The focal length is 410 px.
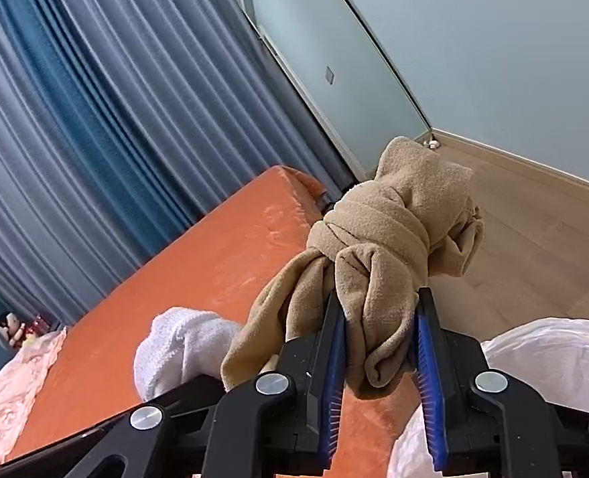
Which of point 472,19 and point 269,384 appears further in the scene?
point 472,19

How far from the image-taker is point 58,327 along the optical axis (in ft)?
7.711

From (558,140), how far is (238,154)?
1.549 meters

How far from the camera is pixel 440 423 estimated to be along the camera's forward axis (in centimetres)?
7.2

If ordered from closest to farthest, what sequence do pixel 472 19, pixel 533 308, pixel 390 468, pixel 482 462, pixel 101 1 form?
pixel 482 462
pixel 390 468
pixel 533 308
pixel 472 19
pixel 101 1

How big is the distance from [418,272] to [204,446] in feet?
0.249

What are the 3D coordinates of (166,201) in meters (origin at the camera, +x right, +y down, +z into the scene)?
(-0.694, -0.189, 2.167)

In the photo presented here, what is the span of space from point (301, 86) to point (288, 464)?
85.63 inches

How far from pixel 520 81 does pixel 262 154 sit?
138.6cm

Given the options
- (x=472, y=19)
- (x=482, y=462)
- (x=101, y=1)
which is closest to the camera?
(x=482, y=462)

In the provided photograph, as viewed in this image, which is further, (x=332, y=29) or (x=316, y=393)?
(x=332, y=29)

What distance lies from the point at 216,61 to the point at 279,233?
128.1cm

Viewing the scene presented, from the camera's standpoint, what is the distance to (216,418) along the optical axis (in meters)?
0.074

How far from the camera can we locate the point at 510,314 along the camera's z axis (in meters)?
1.003

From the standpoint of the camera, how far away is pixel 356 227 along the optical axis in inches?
4.68

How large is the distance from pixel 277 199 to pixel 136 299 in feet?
2.238

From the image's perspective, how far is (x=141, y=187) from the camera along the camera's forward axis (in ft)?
6.979

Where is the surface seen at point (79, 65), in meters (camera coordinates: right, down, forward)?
(-1.183, -0.857, 1.854)

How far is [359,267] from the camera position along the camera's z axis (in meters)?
0.116

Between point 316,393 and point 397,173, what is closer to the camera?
point 316,393

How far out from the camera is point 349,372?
0.114m

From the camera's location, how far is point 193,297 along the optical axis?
1.134 meters

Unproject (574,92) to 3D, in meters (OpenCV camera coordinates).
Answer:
(0.718, -0.381, 0.856)
